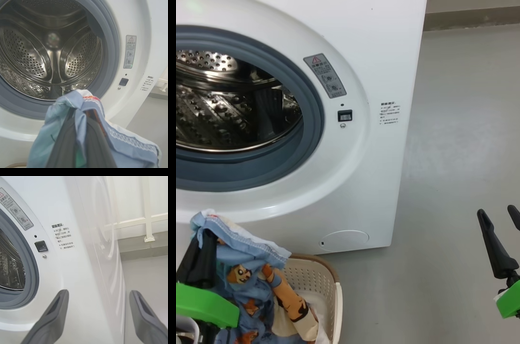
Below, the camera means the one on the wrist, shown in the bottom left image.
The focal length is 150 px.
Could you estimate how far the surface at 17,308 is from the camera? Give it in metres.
0.452 metres

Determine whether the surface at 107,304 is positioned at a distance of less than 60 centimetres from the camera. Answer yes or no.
yes

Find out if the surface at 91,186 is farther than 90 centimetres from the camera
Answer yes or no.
no

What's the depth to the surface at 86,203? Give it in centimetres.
30.2 centimetres

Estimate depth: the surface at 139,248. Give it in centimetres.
102.1 centimetres

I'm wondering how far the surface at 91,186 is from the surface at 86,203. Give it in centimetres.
7.4 centimetres

